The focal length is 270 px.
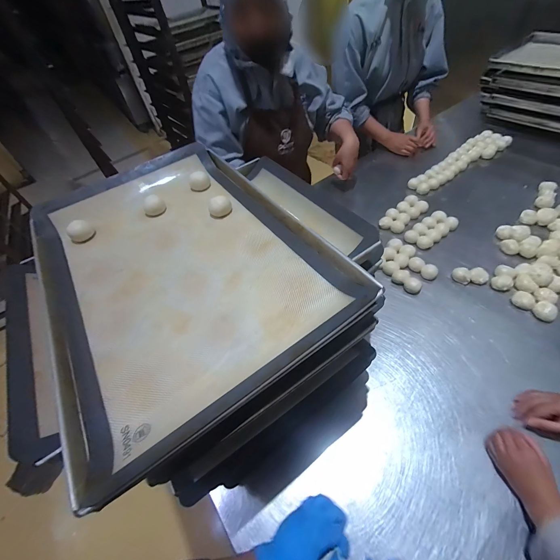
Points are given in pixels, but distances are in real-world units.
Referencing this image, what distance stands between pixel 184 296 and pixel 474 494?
59.7 centimetres

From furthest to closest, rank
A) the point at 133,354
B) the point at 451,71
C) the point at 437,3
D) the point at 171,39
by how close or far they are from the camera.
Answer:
the point at 451,71, the point at 171,39, the point at 437,3, the point at 133,354

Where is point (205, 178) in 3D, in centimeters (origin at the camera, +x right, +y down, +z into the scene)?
(-16.1, -21.7, 59.1)

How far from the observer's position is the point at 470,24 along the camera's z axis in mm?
1808

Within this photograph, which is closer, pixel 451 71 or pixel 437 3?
pixel 437 3

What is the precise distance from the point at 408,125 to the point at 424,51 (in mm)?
377

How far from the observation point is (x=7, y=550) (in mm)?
1264

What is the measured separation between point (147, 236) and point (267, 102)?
1.975ft

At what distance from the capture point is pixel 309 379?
0.428 m

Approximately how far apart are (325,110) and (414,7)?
1.582 ft

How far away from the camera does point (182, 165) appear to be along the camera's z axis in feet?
2.016

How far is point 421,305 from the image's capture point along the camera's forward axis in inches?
28.47

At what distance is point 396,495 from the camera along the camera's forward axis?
1.618 ft

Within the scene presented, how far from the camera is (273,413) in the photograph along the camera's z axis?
1.368ft

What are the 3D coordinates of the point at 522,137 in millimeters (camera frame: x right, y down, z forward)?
(991, -584, 1123)

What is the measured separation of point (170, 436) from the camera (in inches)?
10.78

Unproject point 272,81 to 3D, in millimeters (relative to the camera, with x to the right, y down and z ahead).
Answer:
(-22, -577, 800)

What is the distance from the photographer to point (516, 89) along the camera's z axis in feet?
3.682

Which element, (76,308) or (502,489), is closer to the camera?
(76,308)

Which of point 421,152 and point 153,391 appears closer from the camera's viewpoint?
point 153,391

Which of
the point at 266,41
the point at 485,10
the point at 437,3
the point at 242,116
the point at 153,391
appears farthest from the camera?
the point at 485,10

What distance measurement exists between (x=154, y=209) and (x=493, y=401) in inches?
31.16

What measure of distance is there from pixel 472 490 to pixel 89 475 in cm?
59.2
